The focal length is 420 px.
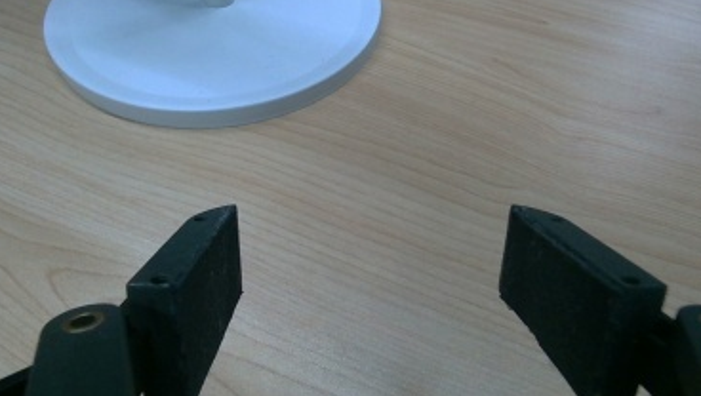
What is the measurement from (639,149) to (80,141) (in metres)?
0.290

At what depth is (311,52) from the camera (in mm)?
238

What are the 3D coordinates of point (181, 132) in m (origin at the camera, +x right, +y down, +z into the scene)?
(-0.088, -0.034, 0.212)

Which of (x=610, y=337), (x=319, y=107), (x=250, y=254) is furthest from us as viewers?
(x=319, y=107)

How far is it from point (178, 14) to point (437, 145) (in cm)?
18.0

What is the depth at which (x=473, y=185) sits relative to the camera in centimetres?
20.3

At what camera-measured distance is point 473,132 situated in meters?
0.223

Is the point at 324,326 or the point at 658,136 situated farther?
the point at 658,136

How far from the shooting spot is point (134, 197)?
188mm

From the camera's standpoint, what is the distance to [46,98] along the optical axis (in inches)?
8.70

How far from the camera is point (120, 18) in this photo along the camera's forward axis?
25.1 centimetres

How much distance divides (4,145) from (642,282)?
260 mm

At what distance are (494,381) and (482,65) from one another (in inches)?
7.24

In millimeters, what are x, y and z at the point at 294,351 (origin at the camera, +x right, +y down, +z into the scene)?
(-21, 57, 153)

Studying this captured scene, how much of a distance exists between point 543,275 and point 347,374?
3.54 inches

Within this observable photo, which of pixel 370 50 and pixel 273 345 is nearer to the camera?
pixel 273 345

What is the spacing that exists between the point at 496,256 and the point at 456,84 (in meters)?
0.112

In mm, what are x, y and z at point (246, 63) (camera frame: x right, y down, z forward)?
(-58, -75, 231)

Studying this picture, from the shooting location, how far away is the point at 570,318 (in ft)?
0.253

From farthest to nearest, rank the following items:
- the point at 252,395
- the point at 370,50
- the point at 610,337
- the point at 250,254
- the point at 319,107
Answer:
1. the point at 370,50
2. the point at 319,107
3. the point at 250,254
4. the point at 252,395
5. the point at 610,337

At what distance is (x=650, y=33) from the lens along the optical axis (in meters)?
0.287

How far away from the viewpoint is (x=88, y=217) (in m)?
0.180

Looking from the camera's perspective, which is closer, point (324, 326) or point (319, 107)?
point (324, 326)
